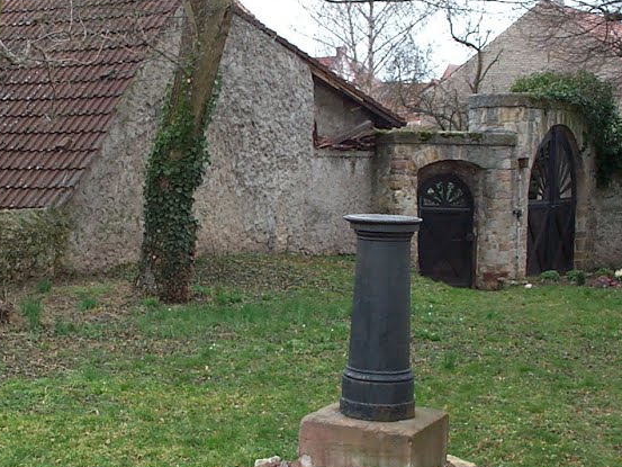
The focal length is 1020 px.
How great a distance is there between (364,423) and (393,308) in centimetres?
60

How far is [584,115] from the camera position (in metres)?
21.4

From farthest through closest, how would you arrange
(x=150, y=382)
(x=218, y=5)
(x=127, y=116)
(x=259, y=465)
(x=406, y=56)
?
(x=406, y=56)
(x=127, y=116)
(x=218, y=5)
(x=150, y=382)
(x=259, y=465)

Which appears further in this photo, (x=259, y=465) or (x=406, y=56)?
(x=406, y=56)

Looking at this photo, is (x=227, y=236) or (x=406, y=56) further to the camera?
(x=406, y=56)

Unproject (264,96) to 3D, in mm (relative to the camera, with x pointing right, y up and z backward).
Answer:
(-762, 2261, -16817)

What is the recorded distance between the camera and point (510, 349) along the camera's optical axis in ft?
32.9

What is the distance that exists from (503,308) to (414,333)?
3046 mm

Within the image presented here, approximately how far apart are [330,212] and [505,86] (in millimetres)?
23009

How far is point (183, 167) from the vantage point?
12.2m

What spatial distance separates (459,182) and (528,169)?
127cm

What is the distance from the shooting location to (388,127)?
19.9 m

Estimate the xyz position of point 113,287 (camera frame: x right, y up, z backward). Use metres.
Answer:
(-2.44, -0.67, -12.51)

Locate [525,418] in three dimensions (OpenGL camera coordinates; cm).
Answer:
(152, -130, -728)

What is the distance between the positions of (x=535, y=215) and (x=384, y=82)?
14612 mm

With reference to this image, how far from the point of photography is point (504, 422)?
7105mm

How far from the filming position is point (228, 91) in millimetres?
16030

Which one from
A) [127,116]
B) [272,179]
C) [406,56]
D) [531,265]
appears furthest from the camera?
[406,56]

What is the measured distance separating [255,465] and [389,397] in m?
0.99

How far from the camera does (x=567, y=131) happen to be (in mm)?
20834

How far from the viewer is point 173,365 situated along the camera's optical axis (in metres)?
8.62

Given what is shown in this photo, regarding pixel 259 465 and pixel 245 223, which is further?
pixel 245 223

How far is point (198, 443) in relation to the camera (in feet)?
21.0
